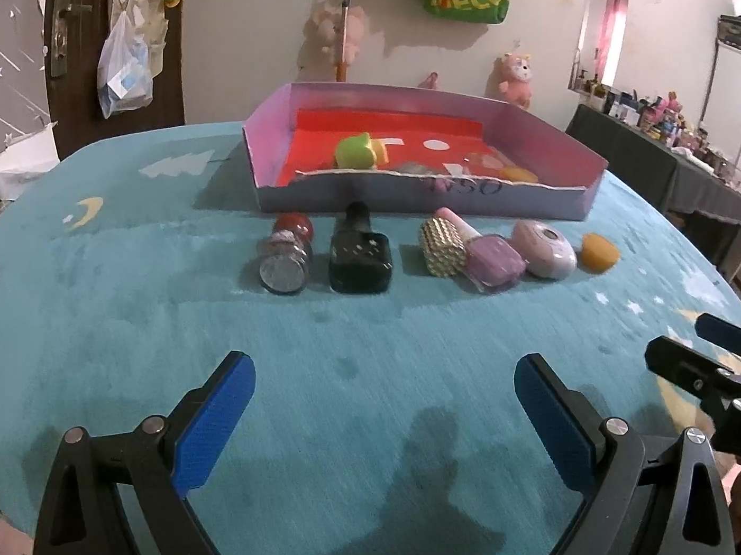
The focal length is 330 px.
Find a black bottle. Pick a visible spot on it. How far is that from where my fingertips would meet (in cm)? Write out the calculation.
Where the fingertips would meet: pixel (382, 349), depth ≈ 13.1 cm
Black bottle: pixel (360, 254), depth ≈ 17.7 cm
Forward = object depth - fingertip depth = 17.7 - 13.1 = 4.6 cm
Right of the fingertips ≈ -1.2 cm
Down from the fingertips ≈ -4.0 cm
Total distance = √(forward² + right² + down²) = √(4.6² + (-1.2)² + (-4.0)²) = 6.2 cm
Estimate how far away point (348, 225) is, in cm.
21.2
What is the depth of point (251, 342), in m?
0.147
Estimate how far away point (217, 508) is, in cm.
8.4
